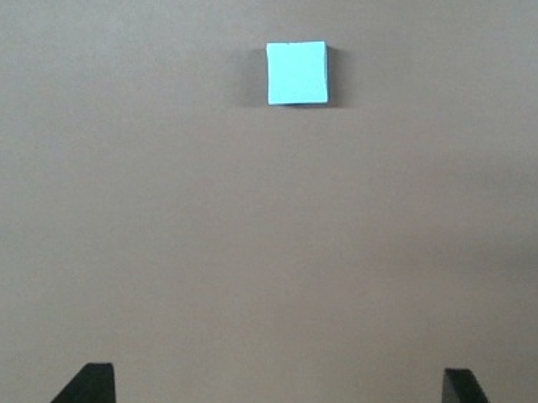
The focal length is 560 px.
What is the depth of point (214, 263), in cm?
66.2
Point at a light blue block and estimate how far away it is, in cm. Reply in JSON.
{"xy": [299, 75], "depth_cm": 56.4}
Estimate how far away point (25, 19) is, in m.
0.610
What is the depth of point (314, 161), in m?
0.634
